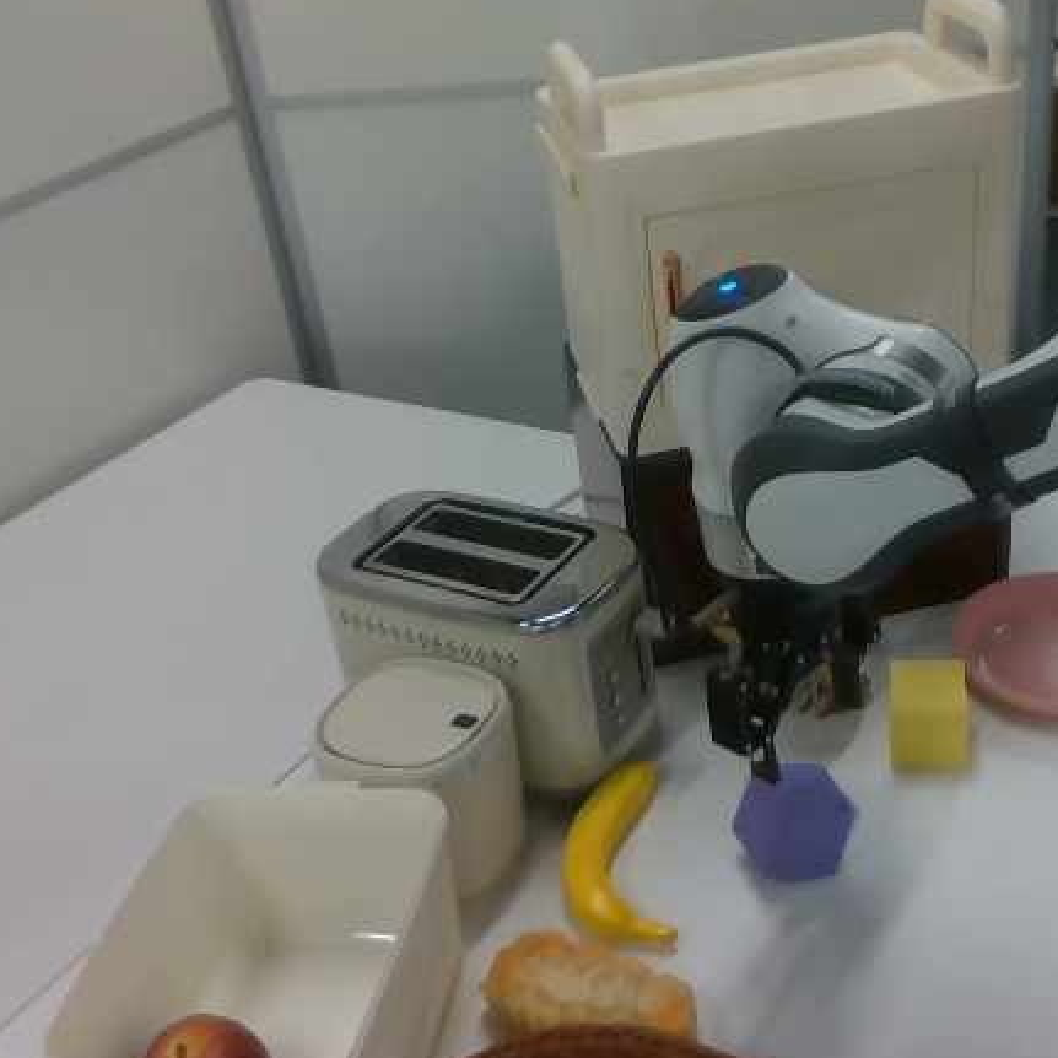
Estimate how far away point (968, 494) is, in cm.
71.6
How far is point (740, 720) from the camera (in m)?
0.952
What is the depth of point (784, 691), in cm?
96.9
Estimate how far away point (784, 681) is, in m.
0.969
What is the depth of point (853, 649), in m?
1.022
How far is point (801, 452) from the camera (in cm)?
74.3
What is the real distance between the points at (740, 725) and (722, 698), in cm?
2.1
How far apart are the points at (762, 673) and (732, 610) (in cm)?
4.6
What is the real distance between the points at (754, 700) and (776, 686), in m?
0.019
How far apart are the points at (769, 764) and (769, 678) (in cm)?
6.7
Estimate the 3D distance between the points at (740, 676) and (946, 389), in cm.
24.5
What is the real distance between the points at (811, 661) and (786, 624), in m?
0.067
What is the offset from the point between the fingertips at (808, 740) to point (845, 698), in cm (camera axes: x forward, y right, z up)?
2.0, 2.8, 2.7
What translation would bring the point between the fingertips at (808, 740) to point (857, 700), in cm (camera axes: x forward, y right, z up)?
1.1, 3.5, 2.6
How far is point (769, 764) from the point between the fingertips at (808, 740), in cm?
5.3
